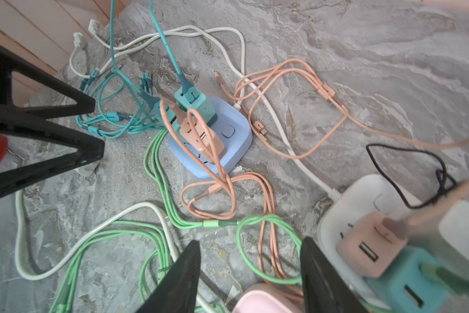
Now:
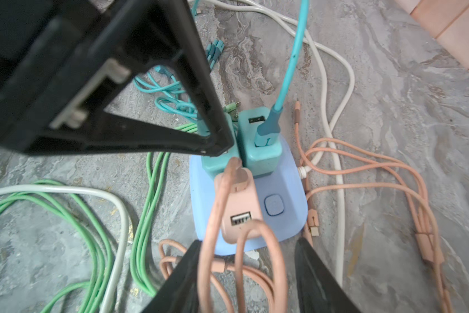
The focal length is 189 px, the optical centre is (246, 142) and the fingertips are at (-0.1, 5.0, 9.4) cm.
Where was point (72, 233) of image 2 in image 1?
[130, 240]
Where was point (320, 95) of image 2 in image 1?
[225, 59]
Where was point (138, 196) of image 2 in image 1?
[154, 193]
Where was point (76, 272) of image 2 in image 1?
[146, 254]
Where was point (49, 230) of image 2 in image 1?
[115, 249]
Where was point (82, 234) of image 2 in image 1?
[136, 231]
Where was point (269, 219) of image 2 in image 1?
[228, 140]
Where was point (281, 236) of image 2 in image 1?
[239, 142]
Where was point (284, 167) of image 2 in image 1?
[222, 109]
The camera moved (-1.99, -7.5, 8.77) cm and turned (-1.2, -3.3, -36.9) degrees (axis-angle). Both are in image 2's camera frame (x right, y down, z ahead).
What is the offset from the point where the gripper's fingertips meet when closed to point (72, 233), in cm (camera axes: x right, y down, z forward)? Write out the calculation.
Same point in image 1: (130, 240)
Lens distortion: small
Without the rotation = (130, 240) rotated by (1.2, 3.3, 36.9) degrees = (112, 150)
Parallax in y = 150 - 233 = -83 px
Pixels from centre = 150 - 142 = 8 px
Depth = (focal length * move down - pixels from centre * move ahead) / parallax = (189 * (-7.5) - 8 * 8.77) / (-83) = (-1417.5 - 70.16) / (-83) = -1487.66 / (-83) = 17.9 cm
Right of the camera: about -16.5 cm
Down from the camera: about 8.2 cm
Offset = (right, down, depth) - fingertips = (-16.5, 8.2, 17.9) - (-0.1, 5.0, 9.4) = (-16.4, 3.2, 8.5) cm
Between the fingers? no
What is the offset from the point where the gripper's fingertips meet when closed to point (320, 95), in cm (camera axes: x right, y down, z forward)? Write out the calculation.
Same point in image 1: (225, 59)
Lens distortion: small, but non-square pixels can throw off triangulation
Depth: about 24.7 cm
Right of the camera: about 9.7 cm
Down from the camera: about -5.7 cm
Offset = (right, down, depth) - fingertips = (9.7, -5.7, 24.7) - (-0.1, 5.0, 9.4) = (9.8, -10.7, 15.3) cm
Between the fingers? no
